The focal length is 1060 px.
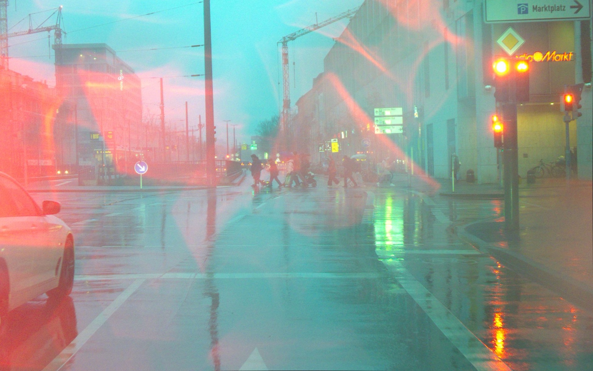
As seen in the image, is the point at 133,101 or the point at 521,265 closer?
the point at 521,265

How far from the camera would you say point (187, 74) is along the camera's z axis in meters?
49.5

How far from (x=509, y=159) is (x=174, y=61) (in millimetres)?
21728

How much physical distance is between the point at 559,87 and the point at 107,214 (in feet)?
84.2

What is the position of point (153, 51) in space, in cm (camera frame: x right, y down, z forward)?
(-651, -601, 4903)

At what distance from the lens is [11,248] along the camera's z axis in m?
8.79

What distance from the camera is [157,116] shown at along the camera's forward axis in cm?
4938

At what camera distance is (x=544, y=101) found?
58.2 meters

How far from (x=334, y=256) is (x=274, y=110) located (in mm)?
9873

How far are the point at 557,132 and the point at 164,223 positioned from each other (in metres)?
24.4

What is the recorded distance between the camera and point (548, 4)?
2011 centimetres

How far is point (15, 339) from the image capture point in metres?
7.88

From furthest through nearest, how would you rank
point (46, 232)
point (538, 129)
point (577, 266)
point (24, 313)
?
point (538, 129)
point (577, 266)
point (46, 232)
point (24, 313)

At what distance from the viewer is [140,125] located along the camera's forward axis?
4920 cm

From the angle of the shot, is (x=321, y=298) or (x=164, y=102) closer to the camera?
(x=164, y=102)

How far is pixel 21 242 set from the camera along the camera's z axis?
9361mm

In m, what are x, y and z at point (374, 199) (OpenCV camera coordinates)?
(5.39, 1.19, 71.52)

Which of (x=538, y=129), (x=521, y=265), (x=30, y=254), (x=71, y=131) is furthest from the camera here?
(x=538, y=129)

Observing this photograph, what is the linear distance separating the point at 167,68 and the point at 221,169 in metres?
8.15

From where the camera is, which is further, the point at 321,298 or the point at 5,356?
the point at 321,298

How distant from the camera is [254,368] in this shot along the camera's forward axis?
7719 mm

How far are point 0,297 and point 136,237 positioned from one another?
137ft

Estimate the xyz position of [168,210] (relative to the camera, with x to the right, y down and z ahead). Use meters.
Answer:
(-5.92, 1.32, 49.52)
